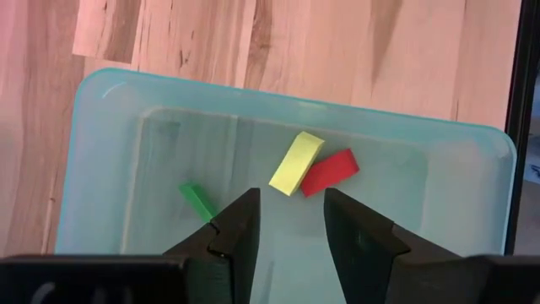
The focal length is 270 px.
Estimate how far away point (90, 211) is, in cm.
20.8
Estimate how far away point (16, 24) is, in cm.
20.4
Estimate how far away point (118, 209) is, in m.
0.209
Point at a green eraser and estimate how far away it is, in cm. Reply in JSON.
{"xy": [191, 190], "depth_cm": 20.0}
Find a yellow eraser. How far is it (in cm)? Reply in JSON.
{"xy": [305, 149], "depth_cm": 20.8}
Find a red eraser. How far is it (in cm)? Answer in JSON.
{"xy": [336, 168], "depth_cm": 21.8}
